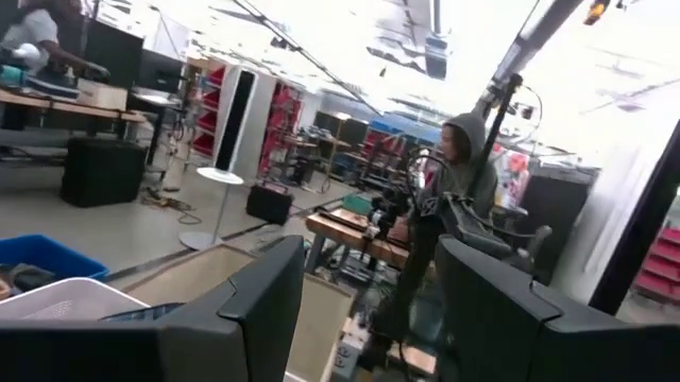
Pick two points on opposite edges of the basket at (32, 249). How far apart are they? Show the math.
True size ≈ 18.7 cm
Opposite edges: (50, 271), (58, 242)
Apparent size = √((58 − 50)² + (271 − 242)²) = 30 px
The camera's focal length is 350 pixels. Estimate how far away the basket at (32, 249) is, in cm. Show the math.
Distance from the camera = focal length × true size ÷ apparent size = 350 × 18.7 ÷ 30 = 218.2 cm
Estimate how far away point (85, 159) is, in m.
3.10
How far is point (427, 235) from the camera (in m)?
0.65
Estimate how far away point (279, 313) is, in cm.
7.7
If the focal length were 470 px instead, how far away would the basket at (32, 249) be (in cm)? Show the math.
Distance from the camera = focal length × true size ÷ apparent size = 470 × 18.7 ÷ 30 = 293.0 cm
